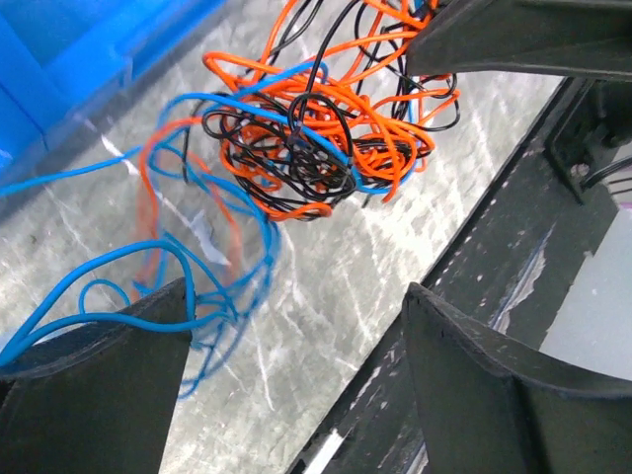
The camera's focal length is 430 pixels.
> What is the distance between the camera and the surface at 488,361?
about 79 millimetres
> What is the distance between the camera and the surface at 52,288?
about 186 millimetres
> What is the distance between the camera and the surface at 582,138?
about 370 millimetres
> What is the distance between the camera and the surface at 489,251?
about 319 millimetres
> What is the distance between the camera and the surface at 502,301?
about 322 millimetres
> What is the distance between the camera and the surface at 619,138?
about 380 millimetres
